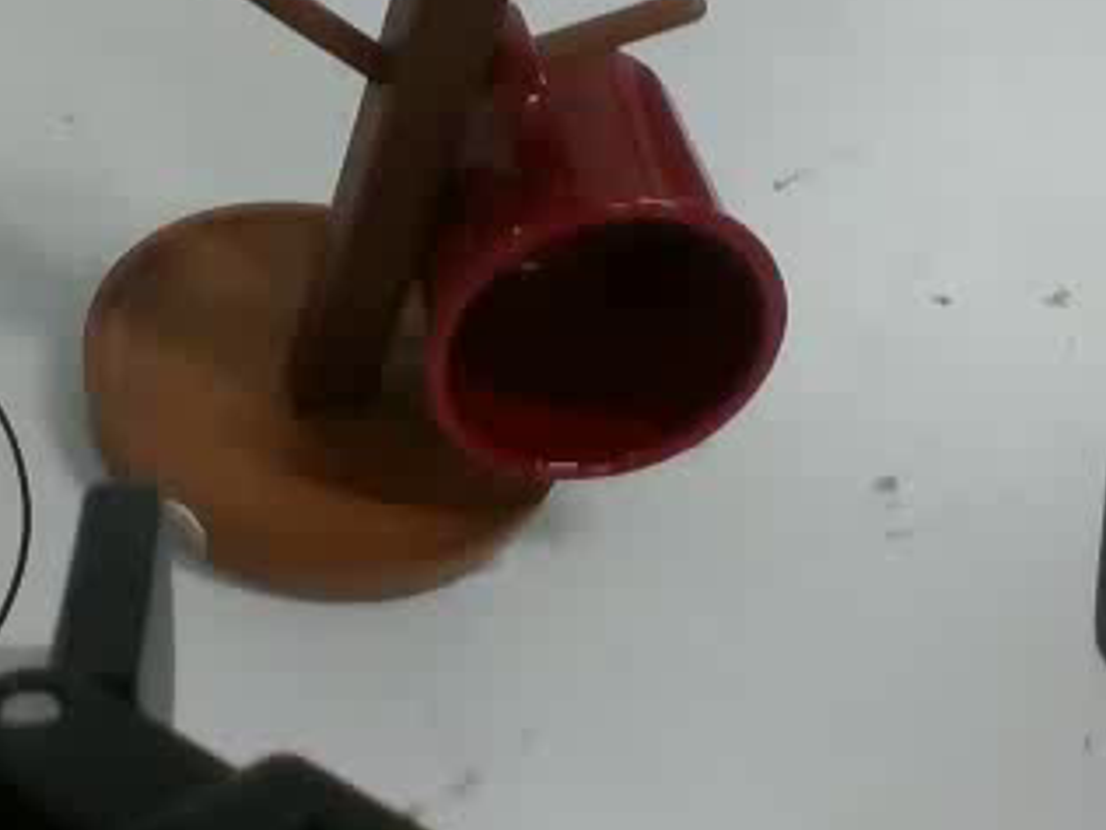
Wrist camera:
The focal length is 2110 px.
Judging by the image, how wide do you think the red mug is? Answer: 95 mm
